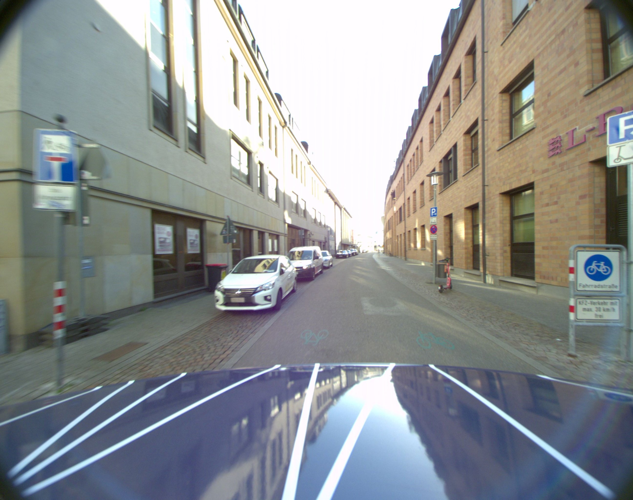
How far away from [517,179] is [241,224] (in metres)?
11.3

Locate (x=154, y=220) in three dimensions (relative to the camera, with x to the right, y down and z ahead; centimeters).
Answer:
(-468, -92, 637)

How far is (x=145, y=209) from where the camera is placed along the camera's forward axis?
5911 millimetres

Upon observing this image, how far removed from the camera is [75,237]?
4.42m

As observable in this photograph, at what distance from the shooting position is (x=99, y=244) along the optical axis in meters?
4.84

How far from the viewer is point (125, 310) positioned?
5359 millimetres

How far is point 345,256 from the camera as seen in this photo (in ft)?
124

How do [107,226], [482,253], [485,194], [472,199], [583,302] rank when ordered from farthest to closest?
[472,199] > [482,253] > [485,194] > [107,226] > [583,302]

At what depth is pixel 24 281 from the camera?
12.2 ft

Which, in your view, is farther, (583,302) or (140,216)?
(140,216)

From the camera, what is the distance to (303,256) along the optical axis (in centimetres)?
1302

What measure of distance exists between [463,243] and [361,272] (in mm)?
6418

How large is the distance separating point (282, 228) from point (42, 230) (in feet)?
46.8

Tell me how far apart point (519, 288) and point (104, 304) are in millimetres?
11904

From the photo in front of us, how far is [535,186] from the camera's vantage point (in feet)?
22.4

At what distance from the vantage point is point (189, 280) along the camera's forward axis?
25.4ft

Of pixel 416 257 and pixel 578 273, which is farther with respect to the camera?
pixel 416 257

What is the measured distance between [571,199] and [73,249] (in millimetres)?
11265

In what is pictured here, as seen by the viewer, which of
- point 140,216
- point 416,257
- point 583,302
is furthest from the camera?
point 416,257

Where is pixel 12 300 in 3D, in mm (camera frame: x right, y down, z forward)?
(-4949, 780, 3608)

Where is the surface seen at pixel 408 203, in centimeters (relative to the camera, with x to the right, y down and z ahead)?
(1053, -568, 2587)

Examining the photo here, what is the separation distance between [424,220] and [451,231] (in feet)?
16.6

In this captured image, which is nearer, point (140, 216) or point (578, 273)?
point (578, 273)
